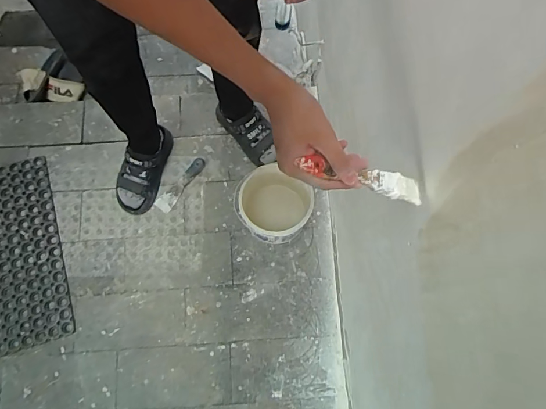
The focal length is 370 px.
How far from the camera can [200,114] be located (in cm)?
120.6

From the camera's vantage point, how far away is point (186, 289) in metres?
1.07

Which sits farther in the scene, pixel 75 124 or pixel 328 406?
pixel 75 124

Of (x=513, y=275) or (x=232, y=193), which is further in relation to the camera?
(x=232, y=193)

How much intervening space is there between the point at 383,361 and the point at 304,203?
1.668ft

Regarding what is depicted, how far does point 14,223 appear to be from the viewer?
1099mm

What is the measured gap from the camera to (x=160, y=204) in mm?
1124

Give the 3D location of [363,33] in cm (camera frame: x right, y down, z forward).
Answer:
(16.6, -31.4, 68.8)

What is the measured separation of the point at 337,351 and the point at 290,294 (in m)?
0.20

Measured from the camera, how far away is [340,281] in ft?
3.36

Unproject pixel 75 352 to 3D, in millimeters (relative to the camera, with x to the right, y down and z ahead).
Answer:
(-545, 410, 1033)

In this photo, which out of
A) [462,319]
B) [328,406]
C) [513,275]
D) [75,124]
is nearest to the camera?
[513,275]

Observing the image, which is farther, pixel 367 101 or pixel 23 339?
pixel 23 339

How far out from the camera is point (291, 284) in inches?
42.41

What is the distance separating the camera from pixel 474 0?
0.34 meters

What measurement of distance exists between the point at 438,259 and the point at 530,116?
0.708ft

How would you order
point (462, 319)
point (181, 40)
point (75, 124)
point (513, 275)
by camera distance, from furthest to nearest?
1. point (75, 124)
2. point (462, 319)
3. point (181, 40)
4. point (513, 275)

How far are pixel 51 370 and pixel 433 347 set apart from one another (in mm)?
1010

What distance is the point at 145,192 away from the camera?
1095mm

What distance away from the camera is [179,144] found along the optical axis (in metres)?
1.17

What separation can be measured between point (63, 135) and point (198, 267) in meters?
0.60

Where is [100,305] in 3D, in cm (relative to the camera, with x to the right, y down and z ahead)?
(-48.7, 28.7, 105.8)

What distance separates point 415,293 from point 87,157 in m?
1.03
